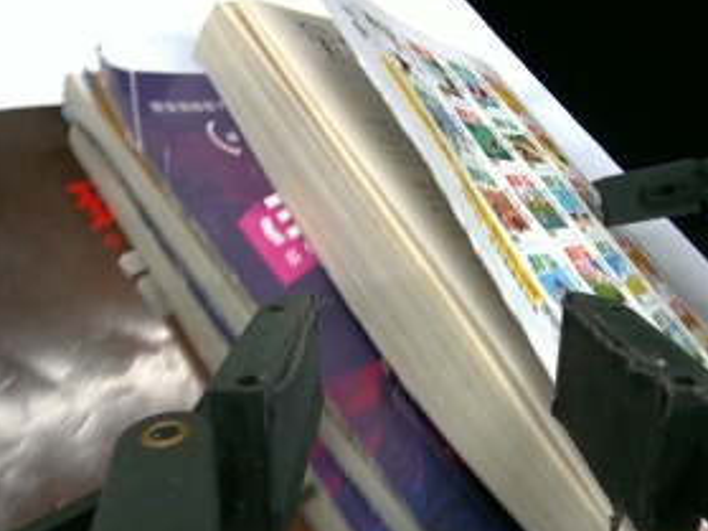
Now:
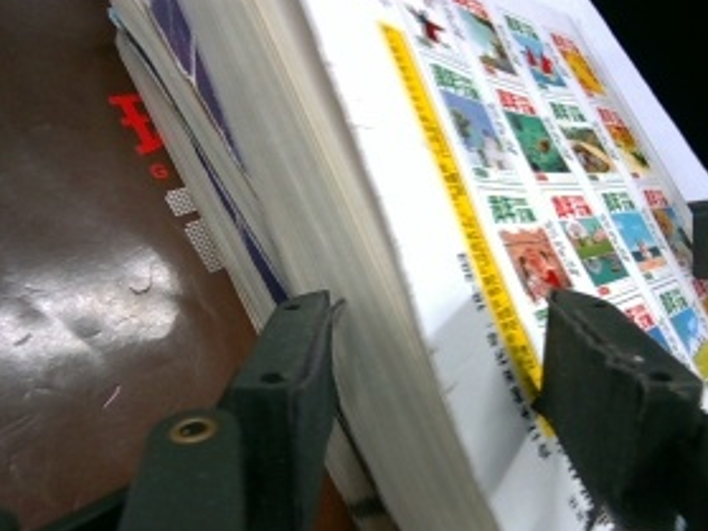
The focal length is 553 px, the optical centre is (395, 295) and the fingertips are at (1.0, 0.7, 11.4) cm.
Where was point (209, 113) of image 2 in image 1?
[157, 176]
